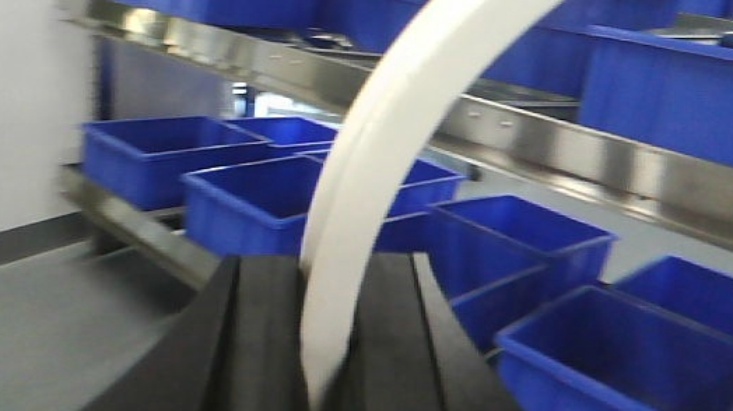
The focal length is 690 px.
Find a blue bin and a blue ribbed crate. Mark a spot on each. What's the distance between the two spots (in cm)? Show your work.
Blue bin: at (139, 158), depth ≈ 201.9 cm
Blue ribbed crate: at (680, 95), depth ≈ 90.0 cm
Gap in the image plane ≈ 98.3 cm
Depth gap = 201.9 - 90.0 = 111.9 cm
Distance = √(gap in the image plane² + depth gap²) = √(98.3² + 111.9²) = 148.9 cm
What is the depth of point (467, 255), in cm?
158.8
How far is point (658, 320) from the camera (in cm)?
131.9
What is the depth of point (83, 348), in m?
2.05
